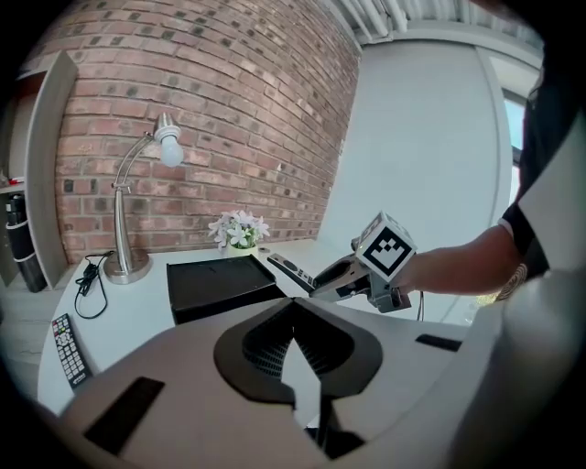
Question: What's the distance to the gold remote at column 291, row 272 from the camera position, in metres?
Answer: around 0.257 m

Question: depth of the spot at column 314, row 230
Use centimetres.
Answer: around 106.0 cm

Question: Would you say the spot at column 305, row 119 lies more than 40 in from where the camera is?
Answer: no

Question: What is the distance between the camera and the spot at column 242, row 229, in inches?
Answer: around 15.9 in

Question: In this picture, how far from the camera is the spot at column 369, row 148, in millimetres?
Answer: around 803 mm

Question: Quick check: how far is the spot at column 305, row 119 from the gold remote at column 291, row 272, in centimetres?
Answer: around 76.6 cm

